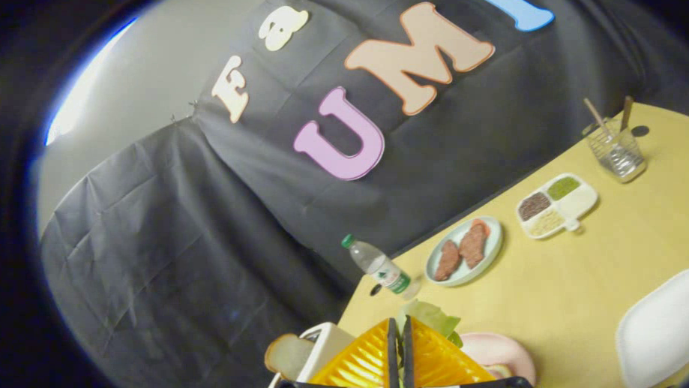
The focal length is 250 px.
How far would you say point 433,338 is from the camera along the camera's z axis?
9.9cm

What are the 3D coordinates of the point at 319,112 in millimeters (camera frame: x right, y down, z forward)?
(-103, -332, 833)

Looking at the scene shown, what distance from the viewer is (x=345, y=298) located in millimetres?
980

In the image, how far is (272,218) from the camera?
3.534ft

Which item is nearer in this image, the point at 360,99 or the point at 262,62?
the point at 360,99

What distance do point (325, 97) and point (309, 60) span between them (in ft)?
0.61

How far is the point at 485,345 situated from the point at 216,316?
3.064ft

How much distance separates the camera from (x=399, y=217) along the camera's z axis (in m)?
0.87

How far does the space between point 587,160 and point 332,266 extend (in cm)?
106.4

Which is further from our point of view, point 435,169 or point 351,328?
point 435,169

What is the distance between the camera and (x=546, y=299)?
0.735ft

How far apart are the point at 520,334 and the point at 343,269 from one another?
90.3 cm

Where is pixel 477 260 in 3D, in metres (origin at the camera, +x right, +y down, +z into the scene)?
(0.259, 0.148, 0.417)

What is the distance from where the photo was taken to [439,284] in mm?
450

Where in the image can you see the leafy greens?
(435,317)

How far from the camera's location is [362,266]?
539mm

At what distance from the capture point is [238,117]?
1.02 m

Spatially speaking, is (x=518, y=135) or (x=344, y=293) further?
(x=344, y=293)
